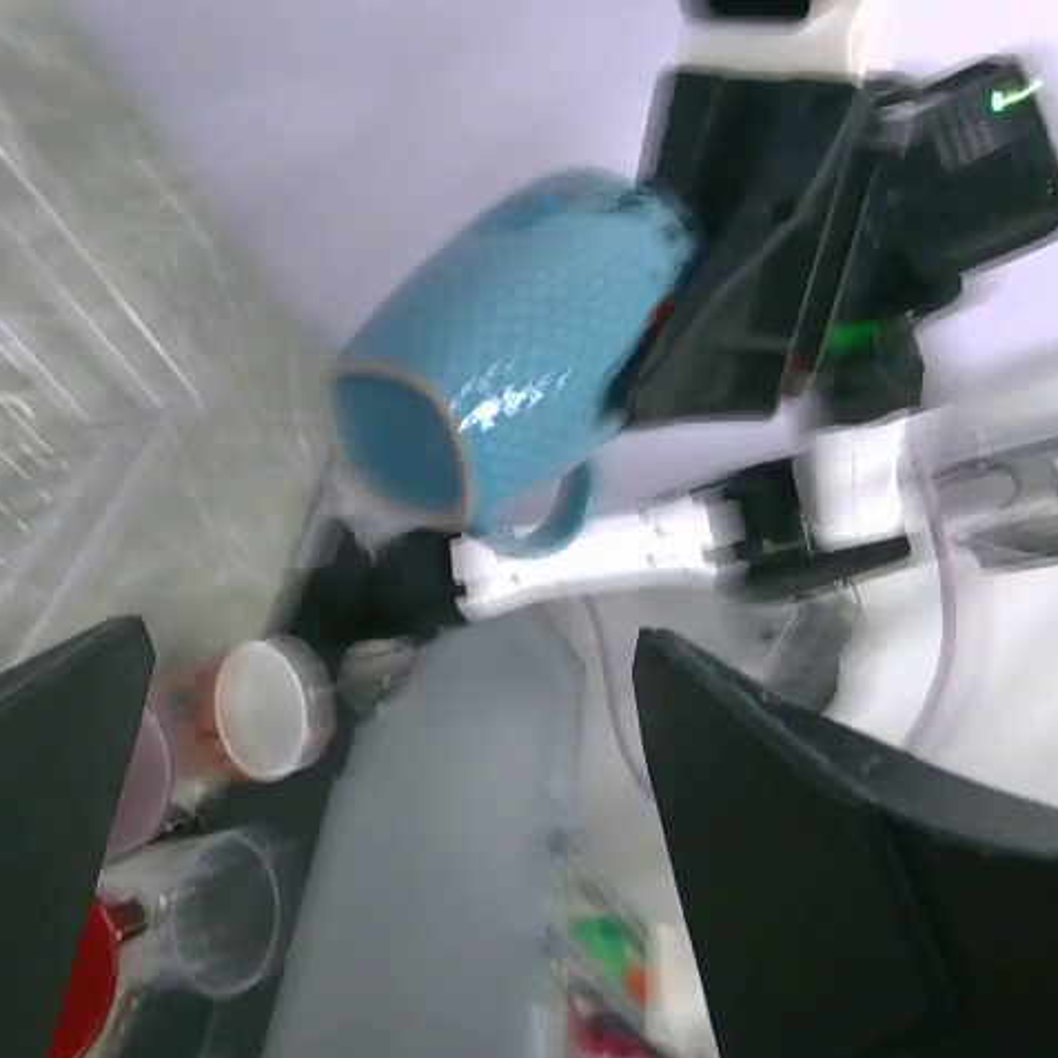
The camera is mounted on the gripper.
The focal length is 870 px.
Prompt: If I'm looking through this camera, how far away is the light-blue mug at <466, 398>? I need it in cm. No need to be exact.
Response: 21

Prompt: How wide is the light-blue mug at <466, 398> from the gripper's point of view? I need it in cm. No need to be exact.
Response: 6

